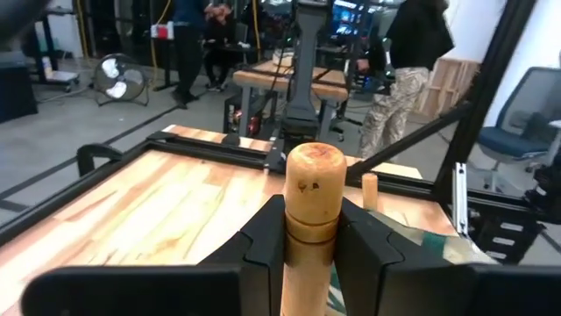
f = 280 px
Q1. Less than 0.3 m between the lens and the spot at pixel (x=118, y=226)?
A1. no

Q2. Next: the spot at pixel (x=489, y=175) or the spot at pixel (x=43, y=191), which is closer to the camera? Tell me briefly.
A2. I'd say the spot at pixel (x=43, y=191).

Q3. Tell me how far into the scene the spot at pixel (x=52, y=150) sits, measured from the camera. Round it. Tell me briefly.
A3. Close to 2.6 m.

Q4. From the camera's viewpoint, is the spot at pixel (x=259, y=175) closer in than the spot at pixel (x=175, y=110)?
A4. yes

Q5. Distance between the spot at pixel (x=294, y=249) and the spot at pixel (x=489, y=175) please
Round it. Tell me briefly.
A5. I get 3.5 m.

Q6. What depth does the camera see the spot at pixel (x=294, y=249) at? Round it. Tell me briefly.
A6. About 0.1 m from the camera.

